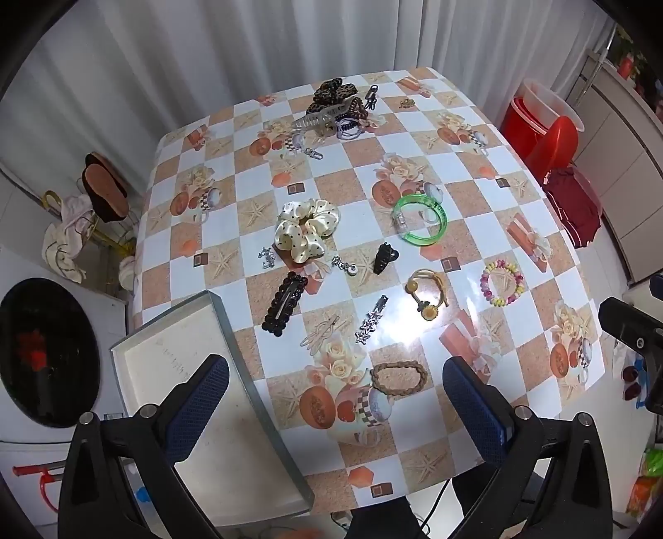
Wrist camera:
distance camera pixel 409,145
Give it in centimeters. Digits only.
38.7
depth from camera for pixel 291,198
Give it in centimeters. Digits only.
36.5
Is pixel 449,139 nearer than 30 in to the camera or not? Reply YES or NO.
YES.
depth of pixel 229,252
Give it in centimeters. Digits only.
34.3
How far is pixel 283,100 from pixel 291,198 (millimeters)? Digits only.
306
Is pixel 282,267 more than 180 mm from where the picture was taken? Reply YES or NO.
YES.
